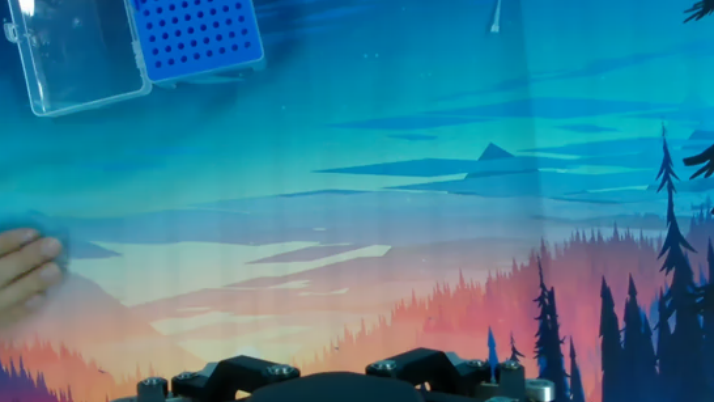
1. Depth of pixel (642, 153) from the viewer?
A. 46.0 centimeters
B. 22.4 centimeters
A
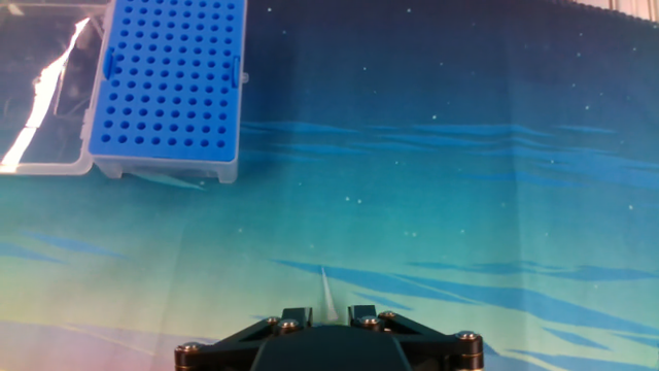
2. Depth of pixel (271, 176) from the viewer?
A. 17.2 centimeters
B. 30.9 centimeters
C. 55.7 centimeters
B
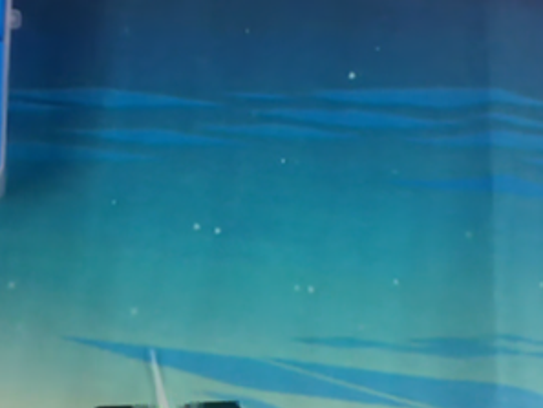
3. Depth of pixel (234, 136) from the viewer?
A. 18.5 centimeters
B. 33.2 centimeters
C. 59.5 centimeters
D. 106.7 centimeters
B
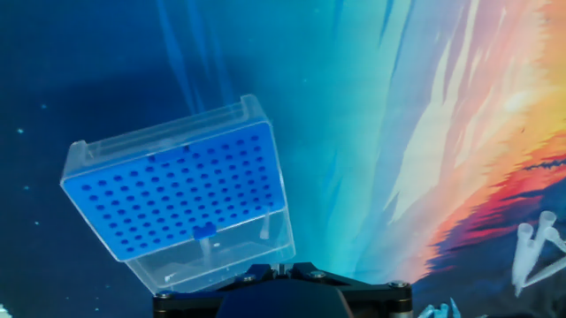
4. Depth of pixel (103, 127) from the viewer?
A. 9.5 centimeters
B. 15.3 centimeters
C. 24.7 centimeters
C
